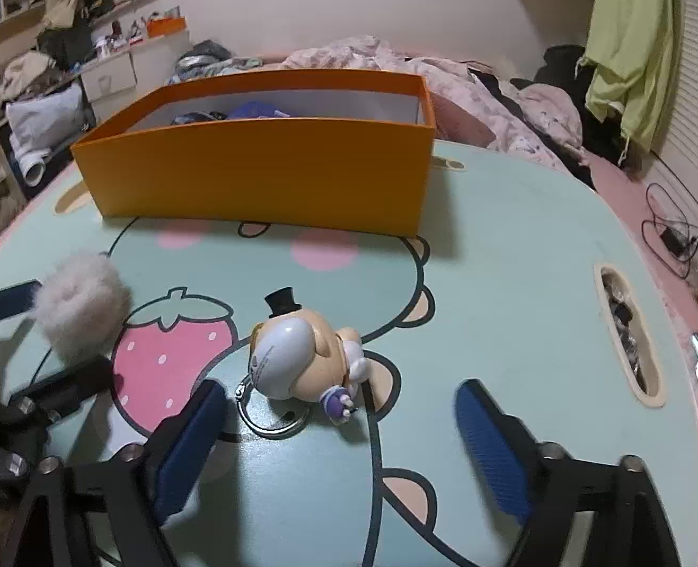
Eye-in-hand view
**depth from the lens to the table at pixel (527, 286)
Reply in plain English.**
The depth is 16 centimeters.

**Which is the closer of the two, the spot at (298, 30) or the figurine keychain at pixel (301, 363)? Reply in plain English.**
The figurine keychain at pixel (301, 363) is nearer the lens.

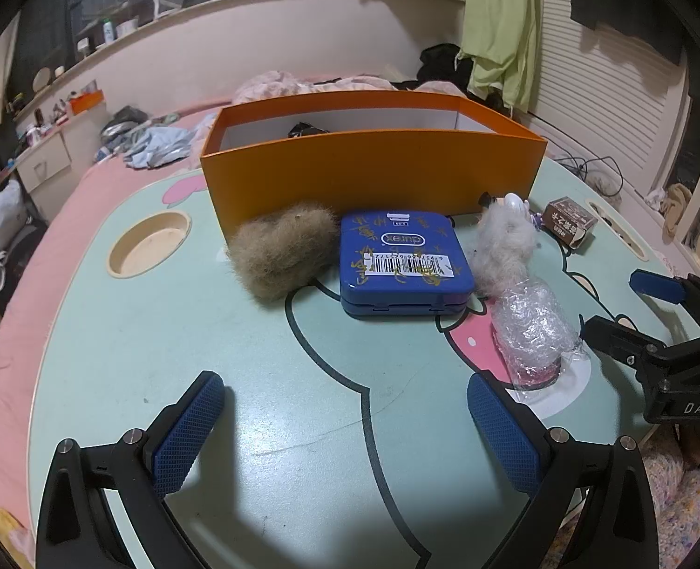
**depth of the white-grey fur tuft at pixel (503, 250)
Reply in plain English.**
The depth is 12 centimeters.

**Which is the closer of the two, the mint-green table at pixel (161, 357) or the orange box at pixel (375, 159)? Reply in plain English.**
The mint-green table is nearer the lens.

